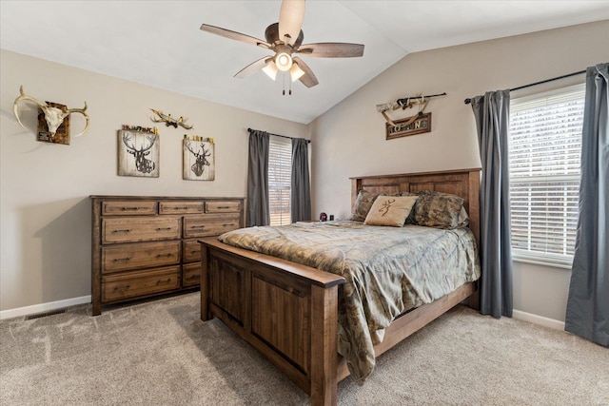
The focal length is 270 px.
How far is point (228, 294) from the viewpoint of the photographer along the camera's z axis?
2203mm

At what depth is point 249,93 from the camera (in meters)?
3.87

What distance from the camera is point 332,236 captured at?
2.20m

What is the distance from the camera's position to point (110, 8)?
7.69ft

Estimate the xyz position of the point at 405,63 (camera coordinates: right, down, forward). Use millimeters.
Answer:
(1348, -1860, 3613)

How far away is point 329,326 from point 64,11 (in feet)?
10.8

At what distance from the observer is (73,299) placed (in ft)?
9.64

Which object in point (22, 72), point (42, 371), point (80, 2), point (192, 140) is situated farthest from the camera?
point (192, 140)

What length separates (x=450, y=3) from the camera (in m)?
2.32

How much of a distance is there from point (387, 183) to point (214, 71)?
2624mm

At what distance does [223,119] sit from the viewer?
13.1 ft

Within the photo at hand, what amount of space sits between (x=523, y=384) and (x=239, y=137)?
4034 mm

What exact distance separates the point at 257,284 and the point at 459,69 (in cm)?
319

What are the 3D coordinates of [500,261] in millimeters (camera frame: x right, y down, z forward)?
(1896, 572, 2635)

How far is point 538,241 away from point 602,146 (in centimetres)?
95

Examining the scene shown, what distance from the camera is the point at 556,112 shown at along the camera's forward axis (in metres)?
2.49

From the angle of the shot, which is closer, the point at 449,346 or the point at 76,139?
the point at 449,346

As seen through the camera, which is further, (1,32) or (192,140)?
(192,140)

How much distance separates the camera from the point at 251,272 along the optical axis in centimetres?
192

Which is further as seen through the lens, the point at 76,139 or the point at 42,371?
the point at 76,139

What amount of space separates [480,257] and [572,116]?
1.48 meters

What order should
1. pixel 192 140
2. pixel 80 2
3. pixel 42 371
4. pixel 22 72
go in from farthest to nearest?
pixel 192 140 → pixel 22 72 → pixel 80 2 → pixel 42 371

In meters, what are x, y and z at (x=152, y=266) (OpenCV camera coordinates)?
(-1.65, 0.69, 2.96)
